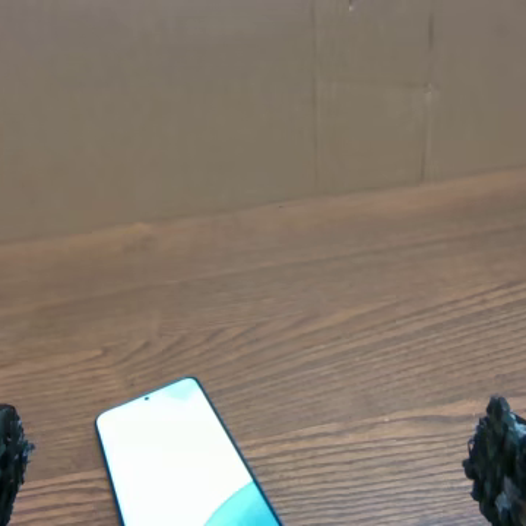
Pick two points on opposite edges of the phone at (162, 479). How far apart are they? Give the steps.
Real size: about 7.5 cm
Opposite edges: (115, 500), (237, 448)
Size in the image = sqrt((237 - 115)^2 + (500 - 448)^2) = 133 px
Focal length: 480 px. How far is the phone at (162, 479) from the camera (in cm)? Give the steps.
Distance from the camera = focal length * real size / size in the image = 480 * 7.5 / 133 = 27.1 cm
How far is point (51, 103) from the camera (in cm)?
55.0
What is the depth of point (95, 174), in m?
0.59
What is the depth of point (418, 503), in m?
0.26
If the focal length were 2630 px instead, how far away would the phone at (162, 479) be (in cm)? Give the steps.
Distance from the camera = focal length * real size / size in the image = 2630 * 7.5 / 133 = 148.3 cm
